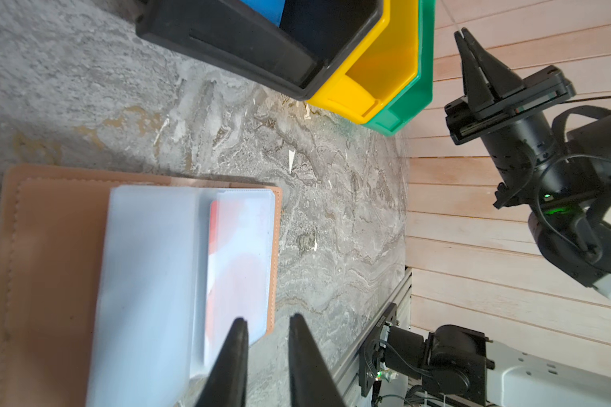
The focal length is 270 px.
Query: What two moves in the plane perpendicular to the gripper's axis would put the TCP in line with the open card holder seen at (58, 262)?
A: right: 7.7 centimetres / up: 1.7 centimetres
B: left: 7.7 centimetres / up: 1.7 centimetres
Result: B
Query: Which way is the sleeved card seen at (237, 269) from the gripper, left or right?
A: left
B: right
Result: A
Query: Distance from the jaw tips to the sleeved card seen at (237, 269) along the approach axis?
A: 2.5 centimetres
B: 1.6 centimetres
C: 6.0 centimetres
D: 3.9 centimetres
Result: C
Query: How far is the open card holder seen at (58, 262) in front of your fingers, counting only the direction they point?
Result: 1.2 centimetres.
